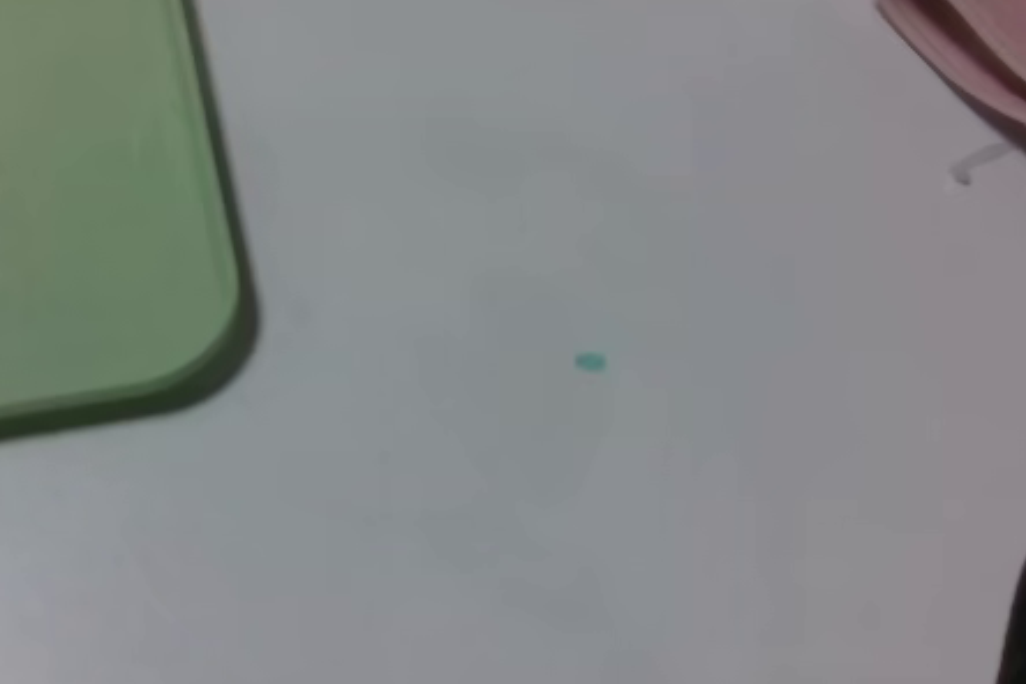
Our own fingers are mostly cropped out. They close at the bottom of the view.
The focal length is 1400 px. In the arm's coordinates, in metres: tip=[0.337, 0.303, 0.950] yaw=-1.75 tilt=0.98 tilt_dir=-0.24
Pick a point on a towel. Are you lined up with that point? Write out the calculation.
Towel: at (999, 17)
Spot straight below the gripper: below the picture
Gap right in the picture: about 0.218 m
Gap up in the picture: about 0.278 m
Picture right, in the arm's axes = (cos(yaw), sin(yaw)) = (cos(-1.75), sin(-1.75)) = (-0.178, -0.984)
Picture up, in the arm's axes = (-sin(yaw), cos(yaw)) = (0.984, -0.178)
Move = gap right * picture right + gap up * picture up = 0.218 * (-0.178, -0.984) + 0.278 * (0.984, -0.178) = (0.235, -0.264) m
Target = tip + move = (0.337, 0.303) + (0.235, -0.264) = (0.572, 0.039) m
Length of the move = sqrt(0.235^2 + (-0.264)^2) = 0.353 m
Lined up (within 0.02 m)? 0.353 >= 0.02, so no
